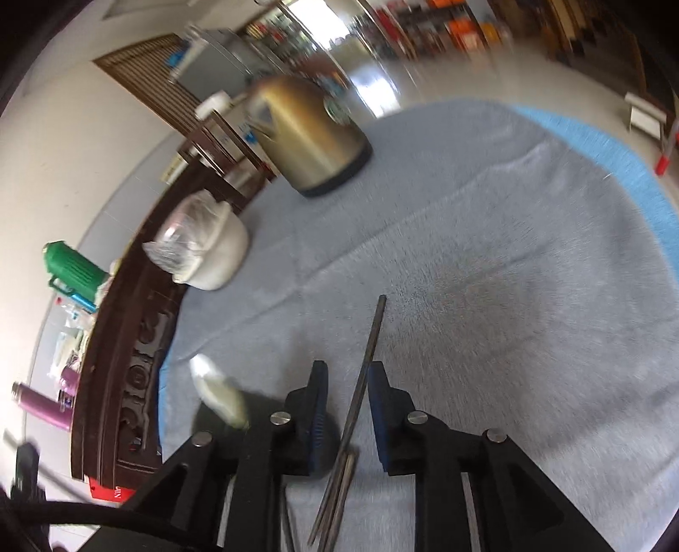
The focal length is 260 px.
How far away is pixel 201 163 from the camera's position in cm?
72.3

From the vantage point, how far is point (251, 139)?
161.8 cm

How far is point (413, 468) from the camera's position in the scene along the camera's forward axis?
0.07m

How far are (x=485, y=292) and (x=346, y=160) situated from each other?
298 mm

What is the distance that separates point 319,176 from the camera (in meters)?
0.38

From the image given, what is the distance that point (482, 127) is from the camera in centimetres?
27.9

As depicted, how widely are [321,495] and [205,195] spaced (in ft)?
1.71

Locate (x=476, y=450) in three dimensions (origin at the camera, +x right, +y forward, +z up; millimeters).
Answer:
(46, 71, -52)

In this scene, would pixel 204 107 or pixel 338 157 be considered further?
pixel 204 107

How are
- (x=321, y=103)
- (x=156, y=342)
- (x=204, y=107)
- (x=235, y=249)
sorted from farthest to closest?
(x=204, y=107) → (x=156, y=342) → (x=235, y=249) → (x=321, y=103)

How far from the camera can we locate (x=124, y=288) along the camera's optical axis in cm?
46.0

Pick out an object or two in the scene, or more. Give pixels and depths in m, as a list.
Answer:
- grey cloth (509,297): 0.179 m

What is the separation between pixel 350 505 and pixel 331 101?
52.1cm

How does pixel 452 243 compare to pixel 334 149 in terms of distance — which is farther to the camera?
pixel 334 149

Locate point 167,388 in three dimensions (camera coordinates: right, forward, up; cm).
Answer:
(-37.5, 43.9, -18.9)

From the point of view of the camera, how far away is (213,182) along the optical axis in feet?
2.51

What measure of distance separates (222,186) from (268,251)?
0.59 m

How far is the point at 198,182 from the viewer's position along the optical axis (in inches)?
27.86
